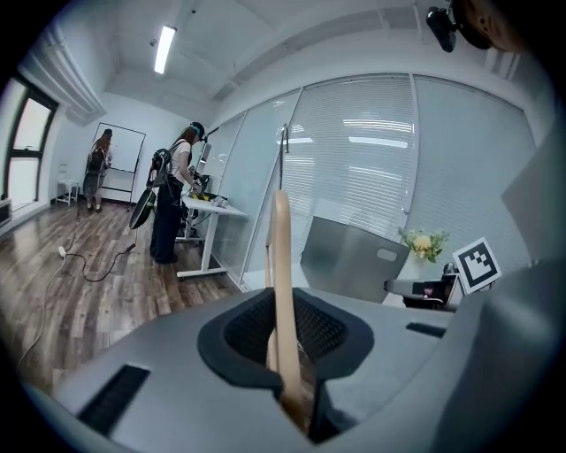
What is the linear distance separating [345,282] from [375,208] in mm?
623

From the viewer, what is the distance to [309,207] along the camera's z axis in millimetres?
982

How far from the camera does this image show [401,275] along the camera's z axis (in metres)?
0.557

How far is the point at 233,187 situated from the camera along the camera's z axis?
1.670 meters

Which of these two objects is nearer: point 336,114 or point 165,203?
point 336,114

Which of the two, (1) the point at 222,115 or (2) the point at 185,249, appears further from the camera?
(1) the point at 222,115

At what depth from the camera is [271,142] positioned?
1.311m

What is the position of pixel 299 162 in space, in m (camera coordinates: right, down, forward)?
(0.143, -0.525, 1.077)

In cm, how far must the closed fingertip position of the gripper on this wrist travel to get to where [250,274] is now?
33.0

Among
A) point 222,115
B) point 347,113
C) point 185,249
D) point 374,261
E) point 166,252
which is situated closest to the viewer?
point 374,261

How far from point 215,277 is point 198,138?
1.612 metres

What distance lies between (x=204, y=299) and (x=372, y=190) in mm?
1592

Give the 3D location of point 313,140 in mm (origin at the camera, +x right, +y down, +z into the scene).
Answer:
(262, -710, 1013)

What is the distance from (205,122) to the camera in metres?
2.869

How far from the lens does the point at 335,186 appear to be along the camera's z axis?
87.6cm

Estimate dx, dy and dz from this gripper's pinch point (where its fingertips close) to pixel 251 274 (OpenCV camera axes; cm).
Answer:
(-10.6, 10.9, 29.3)

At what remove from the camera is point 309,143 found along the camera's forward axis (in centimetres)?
103.5

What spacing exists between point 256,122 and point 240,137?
13.98 inches

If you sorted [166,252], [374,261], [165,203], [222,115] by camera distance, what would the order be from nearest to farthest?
[374,261], [165,203], [166,252], [222,115]

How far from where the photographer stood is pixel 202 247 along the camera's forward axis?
1.947 meters

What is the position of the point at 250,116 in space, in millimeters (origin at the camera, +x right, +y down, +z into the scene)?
(-492, -1663, 1711)

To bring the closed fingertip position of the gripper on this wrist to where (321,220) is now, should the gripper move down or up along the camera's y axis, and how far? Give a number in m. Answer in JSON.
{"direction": "up", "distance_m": 0.065}

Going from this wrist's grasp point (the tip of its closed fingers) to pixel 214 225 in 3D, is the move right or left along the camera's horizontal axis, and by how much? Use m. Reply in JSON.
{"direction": "left", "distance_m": 0.682}

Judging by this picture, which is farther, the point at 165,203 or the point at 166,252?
the point at 166,252

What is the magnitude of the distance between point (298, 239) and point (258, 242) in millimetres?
440

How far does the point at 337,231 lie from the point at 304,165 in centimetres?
85.3

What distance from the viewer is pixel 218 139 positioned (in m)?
2.344
